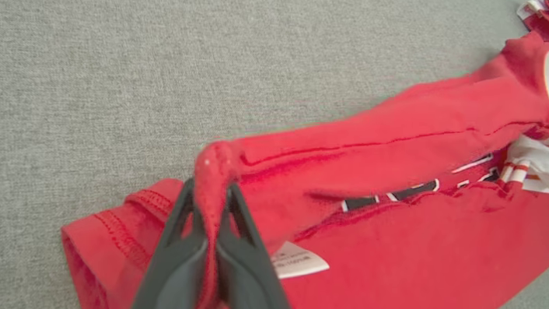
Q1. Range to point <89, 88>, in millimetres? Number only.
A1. 167

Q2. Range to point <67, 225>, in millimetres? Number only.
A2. 138

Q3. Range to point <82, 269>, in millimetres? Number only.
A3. 135

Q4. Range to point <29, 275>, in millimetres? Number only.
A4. 128

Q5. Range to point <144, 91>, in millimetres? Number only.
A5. 182

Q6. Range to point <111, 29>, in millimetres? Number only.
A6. 185

